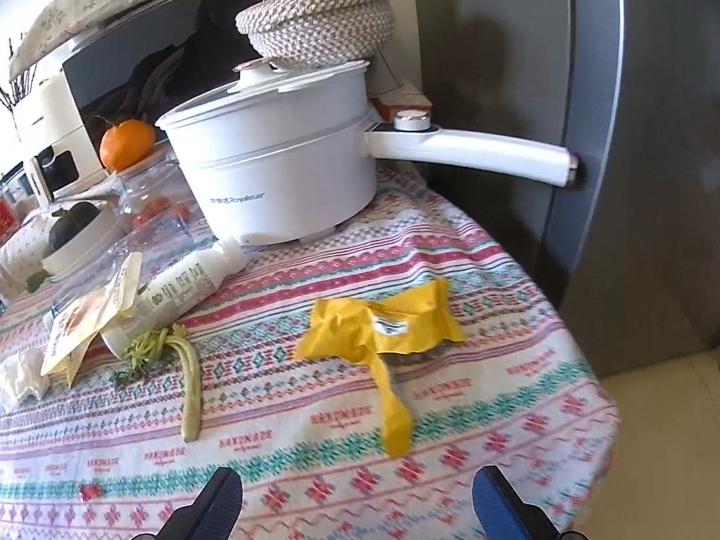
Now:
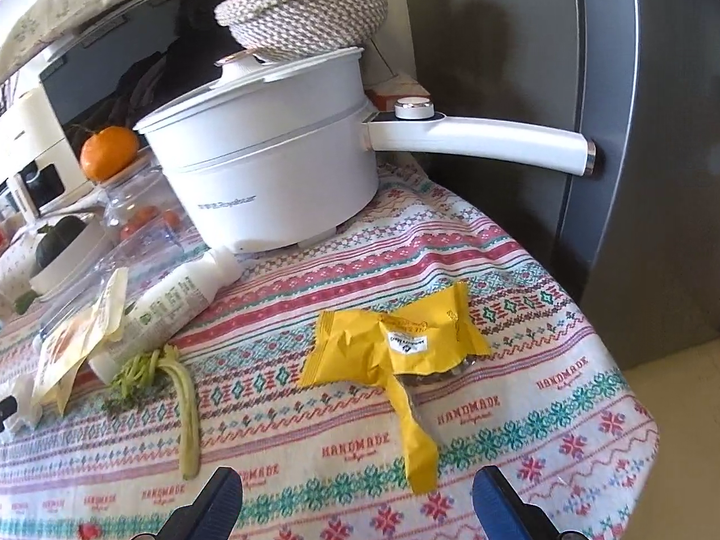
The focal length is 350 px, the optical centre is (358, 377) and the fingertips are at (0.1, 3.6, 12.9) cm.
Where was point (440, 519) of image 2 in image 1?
[413, 482]
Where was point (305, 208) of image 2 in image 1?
[308, 207]
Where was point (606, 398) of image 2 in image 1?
[570, 384]
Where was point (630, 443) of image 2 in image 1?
[589, 423]
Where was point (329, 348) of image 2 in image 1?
[321, 329]
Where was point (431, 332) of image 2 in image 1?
[411, 318]
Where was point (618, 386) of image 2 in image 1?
[581, 374]
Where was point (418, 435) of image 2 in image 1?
[395, 405]
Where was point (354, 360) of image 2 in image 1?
[342, 339]
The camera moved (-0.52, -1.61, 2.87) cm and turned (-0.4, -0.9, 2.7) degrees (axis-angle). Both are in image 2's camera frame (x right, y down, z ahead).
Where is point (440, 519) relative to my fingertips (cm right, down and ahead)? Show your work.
In image 1: (413, 482)
Lens distortion: too large to triangulate
Depth: about 17.1 cm
Right of the camera: about 4.3 cm
Down from the camera: about 7.5 cm
From the fingertips = (right, down, depth) - fingertips = (4.3, 7.5, 17.1) - (0.1, 3.6, 12.9) = (4.2, 3.9, 4.2) cm
If I closed now, would that point be between the fingertips? no
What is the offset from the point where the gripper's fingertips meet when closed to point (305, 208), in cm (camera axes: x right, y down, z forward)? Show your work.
In image 1: (308, 207)
Lens distortion: too large to triangulate
Depth: about 28.4 cm
Right of the camera: about -4.7 cm
Down from the camera: about -15.1 cm
From the fingertips = (right, down, depth) - fingertips = (-4.7, -15.1, 28.4) - (0.1, 3.6, 12.9) = (-4.8, -18.7, 15.5) cm
If I closed now, would that point be between the fingertips? no
